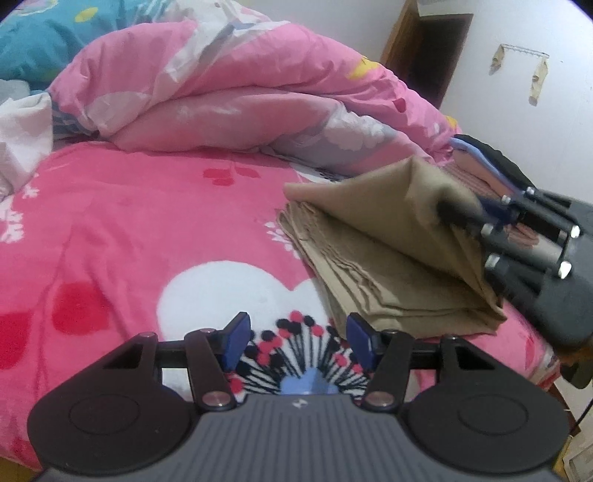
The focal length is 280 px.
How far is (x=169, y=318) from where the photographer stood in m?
0.161

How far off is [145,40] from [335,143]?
0.412 metres

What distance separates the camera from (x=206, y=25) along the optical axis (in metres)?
0.326

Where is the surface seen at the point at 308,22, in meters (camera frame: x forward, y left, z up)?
(1.818, -0.086, 2.047)

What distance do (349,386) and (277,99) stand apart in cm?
45.8

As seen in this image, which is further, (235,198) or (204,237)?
(235,198)

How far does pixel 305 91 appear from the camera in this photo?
18.62 inches

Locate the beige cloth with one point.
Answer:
(389,237)

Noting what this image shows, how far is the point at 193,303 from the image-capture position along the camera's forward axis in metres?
0.179

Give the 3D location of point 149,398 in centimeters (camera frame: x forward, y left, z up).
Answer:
(5.5, 3.7, -3.7)

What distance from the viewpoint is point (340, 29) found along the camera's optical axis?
1.856m

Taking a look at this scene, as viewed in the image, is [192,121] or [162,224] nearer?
[162,224]

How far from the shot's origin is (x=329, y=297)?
226 mm

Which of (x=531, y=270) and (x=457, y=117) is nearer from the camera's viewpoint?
(x=531, y=270)

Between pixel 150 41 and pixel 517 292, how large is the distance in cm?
53.6

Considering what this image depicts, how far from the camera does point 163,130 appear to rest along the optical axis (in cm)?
38.6

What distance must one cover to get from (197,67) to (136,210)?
10.56 inches

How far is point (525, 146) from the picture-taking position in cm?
114.7
